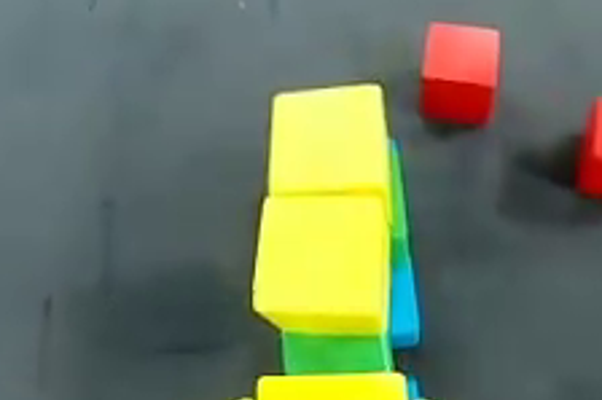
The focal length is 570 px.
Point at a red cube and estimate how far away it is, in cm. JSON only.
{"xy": [458, 73], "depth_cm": 22.2}
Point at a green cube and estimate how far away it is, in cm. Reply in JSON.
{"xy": [315, 350], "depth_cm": 15.3}
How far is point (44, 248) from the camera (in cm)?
25.1
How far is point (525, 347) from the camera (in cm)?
20.3
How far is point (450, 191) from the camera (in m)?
0.23
